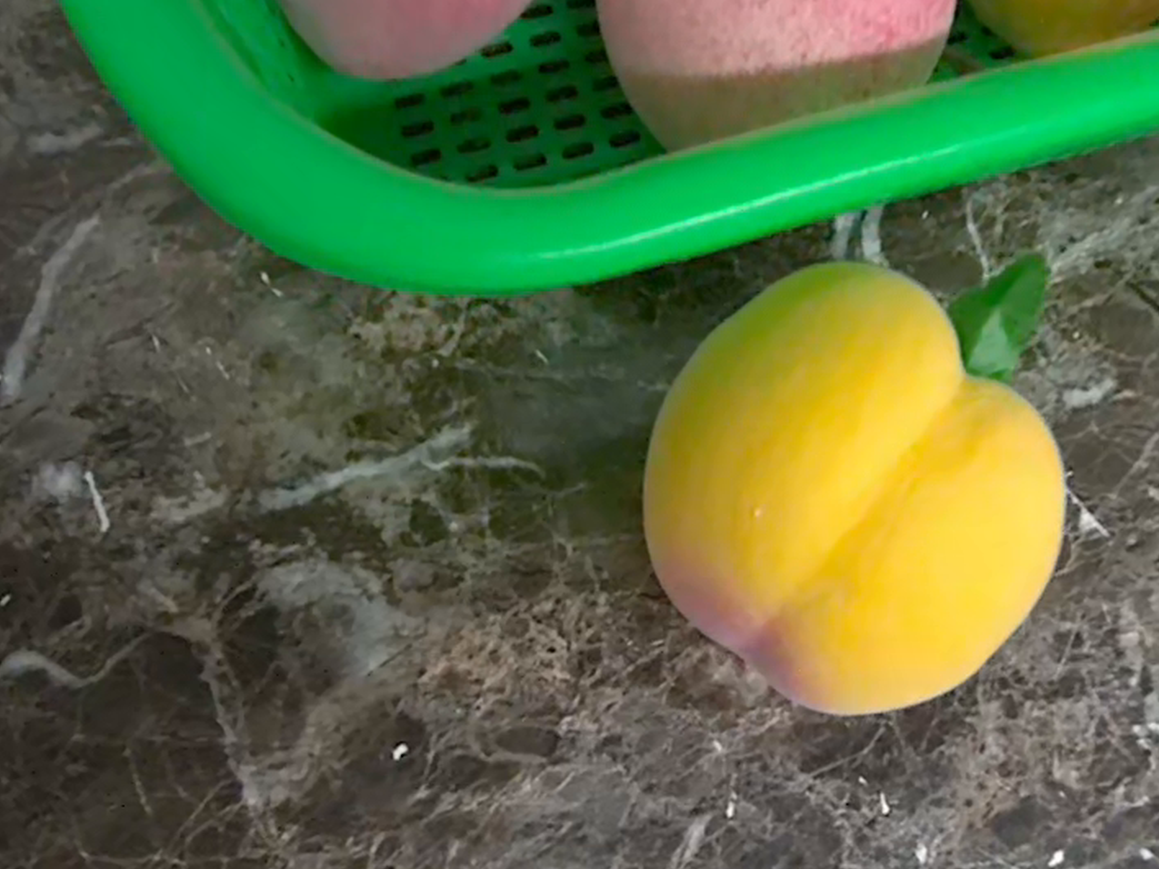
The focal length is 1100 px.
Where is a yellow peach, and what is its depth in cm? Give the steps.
Position in the image: (855, 491)
Endpoints: (700, 348), (999, 647)
Apparent span = √((999 − 700)² + (647 − 348)²) = 423 px
Actual span ≈ 7.7 cm
Distance from the camera = focal length × actual span / apparent span = 1100 × 7.7 / 423 = 20.0 cm
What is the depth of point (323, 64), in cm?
24.5
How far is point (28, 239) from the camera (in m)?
0.238
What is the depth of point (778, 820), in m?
0.253
